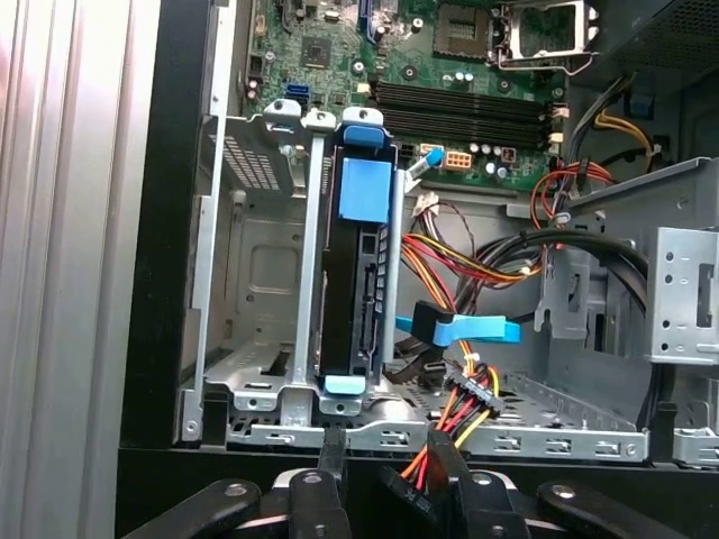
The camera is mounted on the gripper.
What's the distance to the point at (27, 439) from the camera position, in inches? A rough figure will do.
Approximately 13 inches.

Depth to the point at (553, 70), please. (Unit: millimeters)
Its depth is about 337 millimeters.

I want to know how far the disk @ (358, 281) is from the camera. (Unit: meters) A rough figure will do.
Maybe 0.19 meters.

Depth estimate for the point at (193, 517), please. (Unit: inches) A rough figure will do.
Around 4 inches.

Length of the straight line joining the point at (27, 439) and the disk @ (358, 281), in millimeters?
~301 millimeters

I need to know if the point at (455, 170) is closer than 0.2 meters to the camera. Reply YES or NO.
NO

